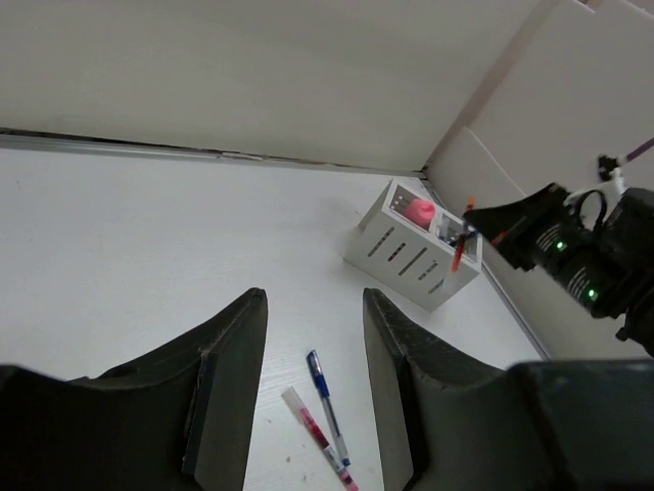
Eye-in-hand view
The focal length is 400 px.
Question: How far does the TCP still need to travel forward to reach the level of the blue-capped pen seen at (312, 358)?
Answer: around 14.5 cm

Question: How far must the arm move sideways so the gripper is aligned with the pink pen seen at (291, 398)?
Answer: 4.1 cm left

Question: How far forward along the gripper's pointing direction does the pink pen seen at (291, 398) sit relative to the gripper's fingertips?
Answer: around 8.8 cm

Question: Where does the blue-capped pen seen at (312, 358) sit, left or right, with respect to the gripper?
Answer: left

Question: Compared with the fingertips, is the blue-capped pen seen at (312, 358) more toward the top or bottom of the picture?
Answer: bottom

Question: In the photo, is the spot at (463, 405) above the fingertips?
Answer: no

